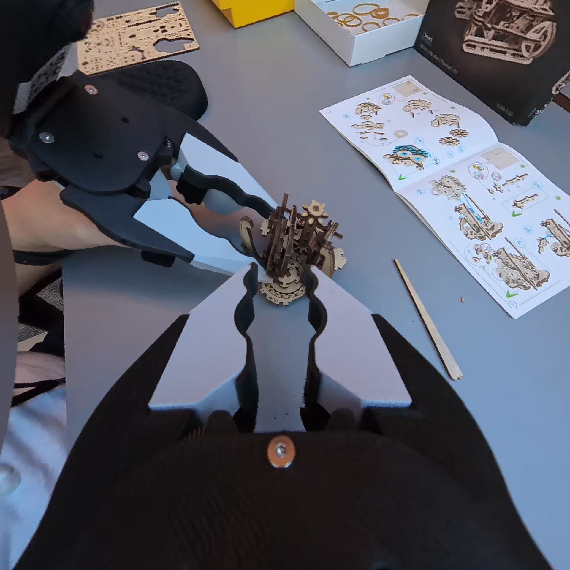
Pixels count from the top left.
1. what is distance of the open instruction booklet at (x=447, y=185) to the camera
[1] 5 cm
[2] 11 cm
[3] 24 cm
[3] 24 cm
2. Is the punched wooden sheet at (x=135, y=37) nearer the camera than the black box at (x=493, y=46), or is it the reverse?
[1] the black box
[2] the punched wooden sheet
[1] the black box
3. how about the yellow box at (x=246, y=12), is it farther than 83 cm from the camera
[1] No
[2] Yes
[1] No
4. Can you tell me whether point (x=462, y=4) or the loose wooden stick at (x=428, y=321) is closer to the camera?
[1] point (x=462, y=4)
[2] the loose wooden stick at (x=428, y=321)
[2] the loose wooden stick at (x=428, y=321)
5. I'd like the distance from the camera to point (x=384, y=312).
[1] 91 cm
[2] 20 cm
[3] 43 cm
[2] 20 cm
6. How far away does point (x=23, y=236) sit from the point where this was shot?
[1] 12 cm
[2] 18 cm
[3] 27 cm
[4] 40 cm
[2] 18 cm
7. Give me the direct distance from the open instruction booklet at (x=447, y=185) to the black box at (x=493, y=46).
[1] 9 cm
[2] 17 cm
[2] 17 cm
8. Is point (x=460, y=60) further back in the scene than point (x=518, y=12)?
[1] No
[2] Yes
[2] Yes
